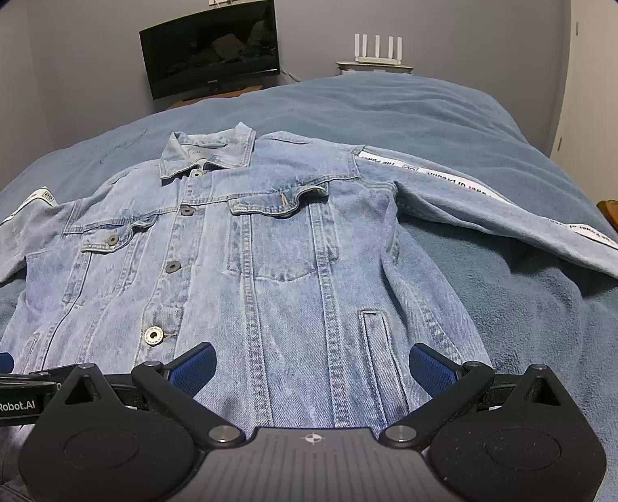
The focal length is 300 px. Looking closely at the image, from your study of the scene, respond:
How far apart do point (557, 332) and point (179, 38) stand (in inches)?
86.71

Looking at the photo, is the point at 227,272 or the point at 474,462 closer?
the point at 474,462

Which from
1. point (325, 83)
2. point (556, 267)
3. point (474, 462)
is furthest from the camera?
point (325, 83)

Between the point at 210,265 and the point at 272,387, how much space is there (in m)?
0.152

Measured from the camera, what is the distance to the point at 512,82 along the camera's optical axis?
1803 mm

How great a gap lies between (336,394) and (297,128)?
0.542 metres

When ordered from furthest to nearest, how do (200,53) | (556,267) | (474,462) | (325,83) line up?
1. (200,53)
2. (325,83)
3. (556,267)
4. (474,462)

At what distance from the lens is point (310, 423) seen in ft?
0.544

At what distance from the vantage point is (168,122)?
2.418 ft

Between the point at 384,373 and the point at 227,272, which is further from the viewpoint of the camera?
the point at 227,272

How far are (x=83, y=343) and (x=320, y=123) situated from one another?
580 mm

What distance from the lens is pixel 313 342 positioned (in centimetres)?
21.5

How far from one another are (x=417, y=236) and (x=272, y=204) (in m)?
0.176

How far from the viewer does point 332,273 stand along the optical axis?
10.97 inches

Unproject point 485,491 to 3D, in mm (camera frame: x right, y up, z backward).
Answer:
(30, -40, -32)

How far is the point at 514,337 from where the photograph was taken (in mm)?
210

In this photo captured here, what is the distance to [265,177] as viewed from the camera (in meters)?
0.424

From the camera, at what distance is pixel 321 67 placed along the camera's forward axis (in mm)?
1802

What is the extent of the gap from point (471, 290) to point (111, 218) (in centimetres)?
46.6

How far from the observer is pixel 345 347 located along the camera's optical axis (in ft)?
0.693

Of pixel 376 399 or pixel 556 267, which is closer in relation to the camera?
pixel 376 399

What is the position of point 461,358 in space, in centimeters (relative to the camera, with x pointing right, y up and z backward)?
(11.1, -7.7, -19.1)

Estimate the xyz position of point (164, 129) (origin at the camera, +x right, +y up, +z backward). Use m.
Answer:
(-0.381, 0.328, -0.690)
